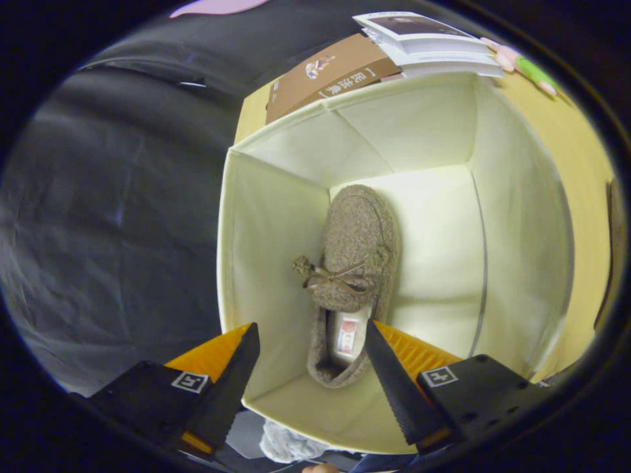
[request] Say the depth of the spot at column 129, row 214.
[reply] about 0.398 m
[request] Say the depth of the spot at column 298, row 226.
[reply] about 0.222 m
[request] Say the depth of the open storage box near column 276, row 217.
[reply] about 0.200 m
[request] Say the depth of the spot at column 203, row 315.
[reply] about 0.531 m
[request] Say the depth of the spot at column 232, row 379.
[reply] about 0.076 m
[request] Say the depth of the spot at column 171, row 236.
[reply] about 0.490 m
